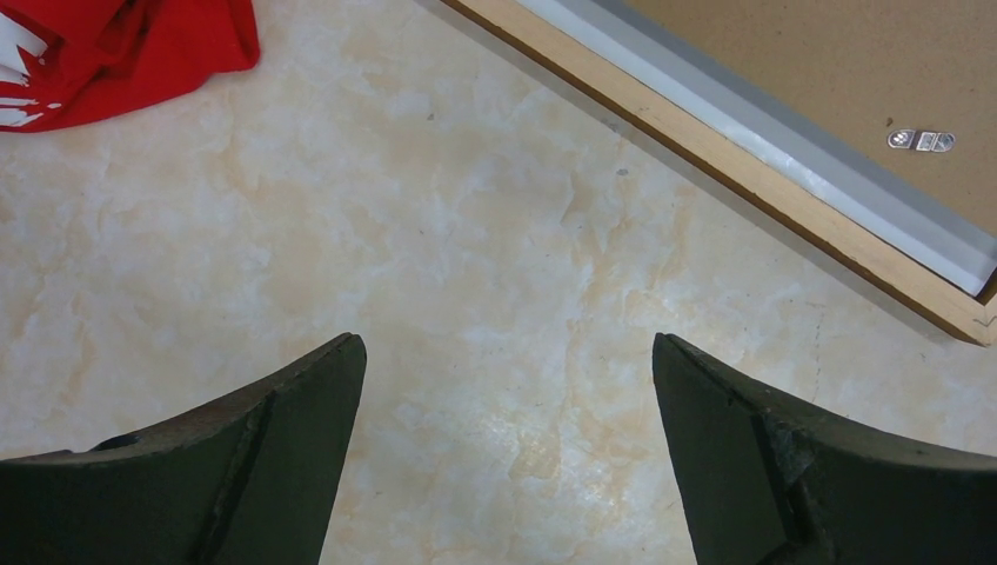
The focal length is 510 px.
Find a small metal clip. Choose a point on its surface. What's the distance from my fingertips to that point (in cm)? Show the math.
Where the fingertips would meet: at (507, 348), depth: about 14.9 cm
Small metal clip: at (936, 141), depth: about 24.0 cm
Forward = object depth - fingertip depth = 24.0 - 14.9 = 9.1 cm
Right of the fingertips: about 20.6 cm
Down from the fingertips: about -8.7 cm
Distance = sqrt(forward^2 + right^2 + down^2) = sqrt(9.1^2 + 20.6^2 + (-8.7)^2) = 24.1 cm
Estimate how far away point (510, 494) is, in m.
0.30
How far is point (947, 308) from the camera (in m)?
0.24
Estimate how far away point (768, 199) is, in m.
0.25
